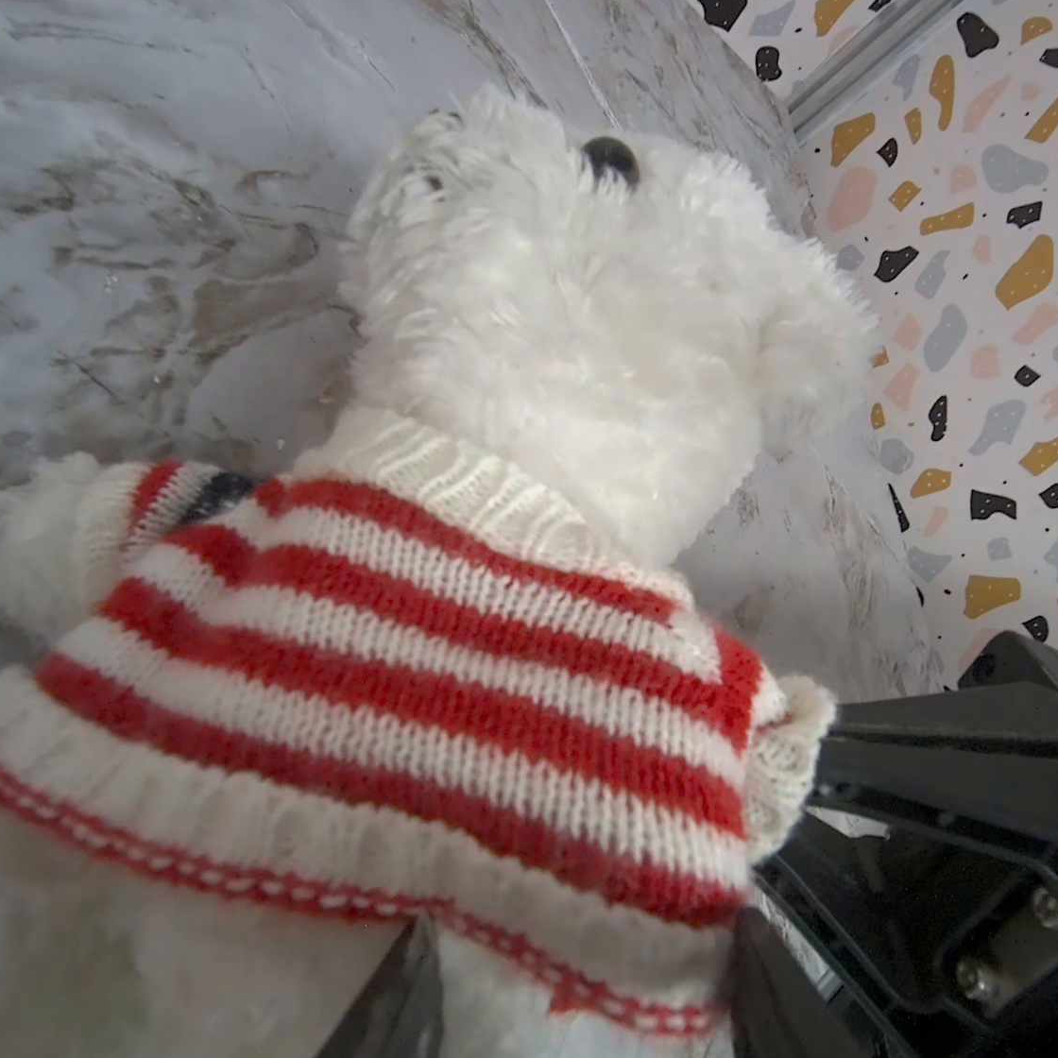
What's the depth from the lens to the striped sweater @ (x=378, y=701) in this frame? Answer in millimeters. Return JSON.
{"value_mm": 95}
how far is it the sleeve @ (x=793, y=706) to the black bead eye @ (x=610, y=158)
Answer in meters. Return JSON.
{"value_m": 0.121}
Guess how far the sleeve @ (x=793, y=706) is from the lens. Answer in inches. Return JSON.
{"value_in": 4.7}
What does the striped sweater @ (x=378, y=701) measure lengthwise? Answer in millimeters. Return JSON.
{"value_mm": 135}
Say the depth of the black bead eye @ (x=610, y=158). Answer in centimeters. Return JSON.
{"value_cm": 14.6}
